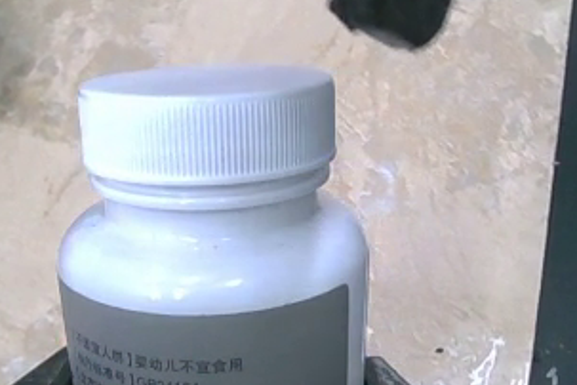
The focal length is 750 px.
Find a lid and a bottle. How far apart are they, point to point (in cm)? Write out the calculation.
Lid: pixel (246, 122), depth: about 9.9 cm
Bottle: pixel (212, 279), depth: about 10.2 cm
Difference across the image: about 2.1 cm
Depth difference = 10.2 - 9.9 = 0.3 cm
Distance = sqrt(difference across the image^2 + depth difference^2) = sqrt(2.1^2 + 0.3^2) = 2.1 cm
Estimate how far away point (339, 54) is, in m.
0.404
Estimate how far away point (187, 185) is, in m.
0.100
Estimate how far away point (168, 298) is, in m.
0.102
